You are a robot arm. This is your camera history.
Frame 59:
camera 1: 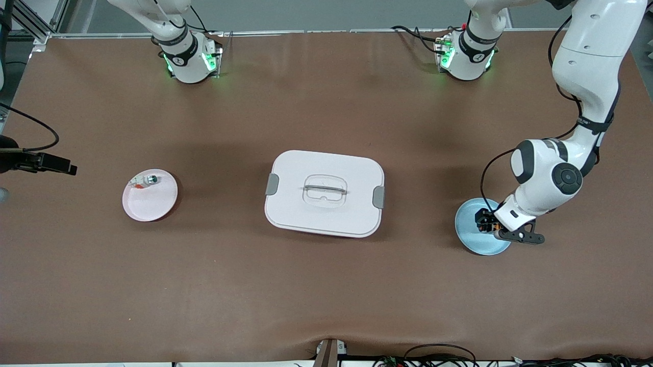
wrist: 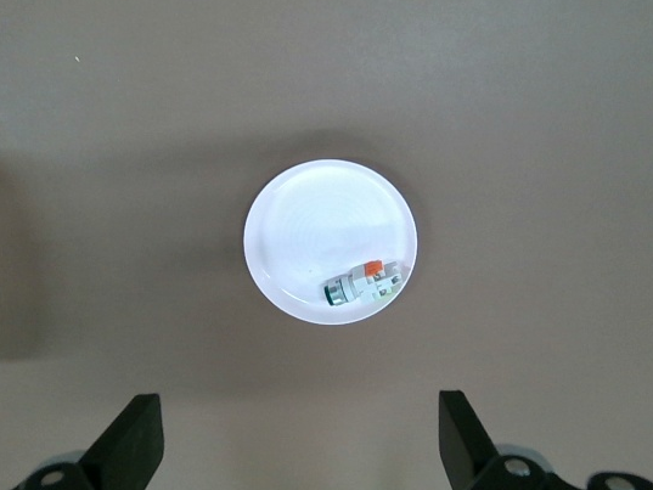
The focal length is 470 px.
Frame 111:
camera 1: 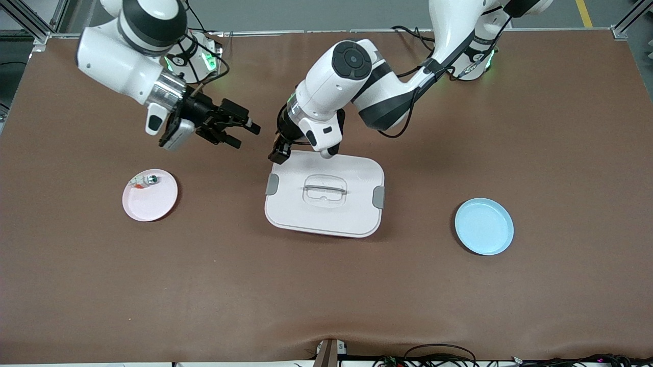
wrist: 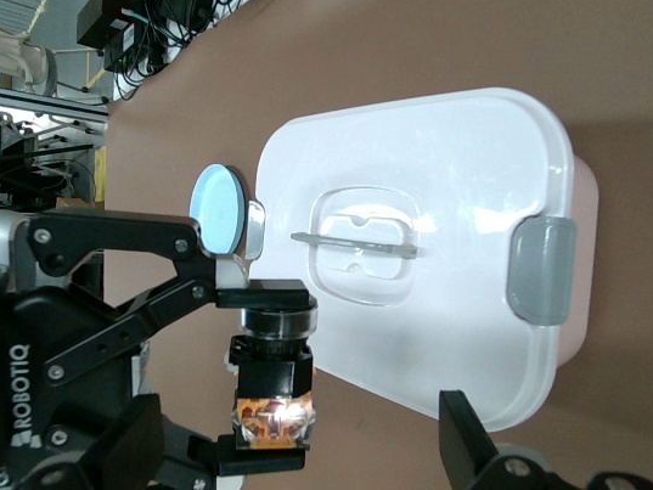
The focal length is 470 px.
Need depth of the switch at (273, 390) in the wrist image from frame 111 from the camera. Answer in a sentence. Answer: The switch at (273, 390) in the wrist image from frame 111 sits about 0.21 m away.
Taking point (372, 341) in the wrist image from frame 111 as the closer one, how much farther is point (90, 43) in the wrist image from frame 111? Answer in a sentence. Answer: I'd say 0.85 m.
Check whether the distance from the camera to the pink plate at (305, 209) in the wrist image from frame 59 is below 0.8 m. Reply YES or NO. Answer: YES
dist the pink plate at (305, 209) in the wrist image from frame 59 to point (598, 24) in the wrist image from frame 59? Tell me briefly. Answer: Looks like 0.34 m.
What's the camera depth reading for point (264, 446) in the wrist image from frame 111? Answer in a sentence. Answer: The depth is 0.21 m.
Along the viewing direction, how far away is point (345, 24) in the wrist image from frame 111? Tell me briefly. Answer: Close to 0.64 m.
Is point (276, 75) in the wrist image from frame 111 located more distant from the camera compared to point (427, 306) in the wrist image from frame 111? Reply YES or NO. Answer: YES
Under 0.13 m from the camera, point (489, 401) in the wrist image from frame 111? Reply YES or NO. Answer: NO
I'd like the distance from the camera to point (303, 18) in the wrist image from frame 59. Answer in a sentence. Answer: It's about 0.45 m away.
